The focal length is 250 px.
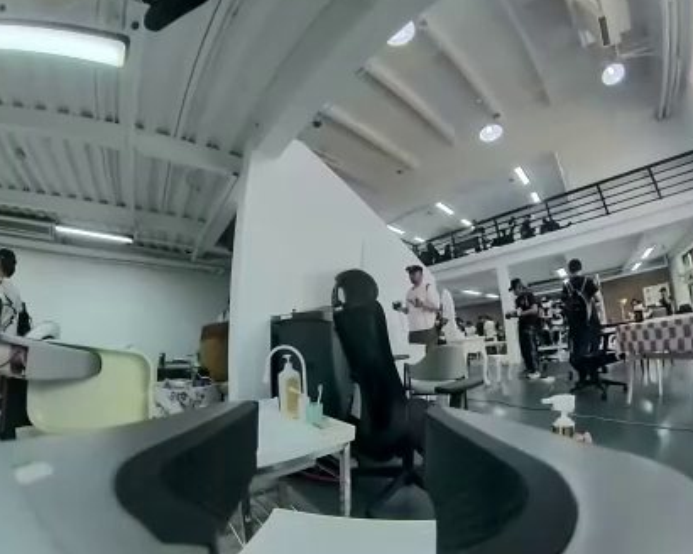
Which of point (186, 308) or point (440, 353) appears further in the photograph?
point (186, 308)

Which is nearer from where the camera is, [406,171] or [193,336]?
[193,336]

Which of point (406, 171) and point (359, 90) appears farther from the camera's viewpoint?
point (406, 171)

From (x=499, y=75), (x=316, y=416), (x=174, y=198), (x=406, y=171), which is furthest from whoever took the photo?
(x=406, y=171)

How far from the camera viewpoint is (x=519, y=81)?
3.891 meters

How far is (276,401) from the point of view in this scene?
1342mm

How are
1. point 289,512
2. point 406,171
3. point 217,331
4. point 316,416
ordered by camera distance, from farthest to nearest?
point 406,171
point 217,331
point 316,416
point 289,512

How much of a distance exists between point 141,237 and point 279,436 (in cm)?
426.3

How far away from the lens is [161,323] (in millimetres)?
3742

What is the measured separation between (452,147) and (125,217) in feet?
22.862

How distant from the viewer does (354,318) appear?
1.054 metres

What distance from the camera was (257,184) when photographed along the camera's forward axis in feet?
5.955

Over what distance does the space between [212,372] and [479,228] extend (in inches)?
243.24

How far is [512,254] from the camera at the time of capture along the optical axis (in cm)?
505.2

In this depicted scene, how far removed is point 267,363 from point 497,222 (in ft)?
20.465

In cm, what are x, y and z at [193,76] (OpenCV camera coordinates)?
(-103.3, -137.6, 131.0)

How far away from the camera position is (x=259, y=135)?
178.2cm

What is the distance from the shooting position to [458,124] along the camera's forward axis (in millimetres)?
5484

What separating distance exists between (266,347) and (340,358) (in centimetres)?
53.8

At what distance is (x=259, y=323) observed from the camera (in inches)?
63.99

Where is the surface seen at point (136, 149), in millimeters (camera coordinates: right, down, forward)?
(-1803, -1108, 1672)

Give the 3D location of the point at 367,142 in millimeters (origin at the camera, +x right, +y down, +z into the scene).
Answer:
(528, -3273, 5792)

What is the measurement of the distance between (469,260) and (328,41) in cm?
553.9
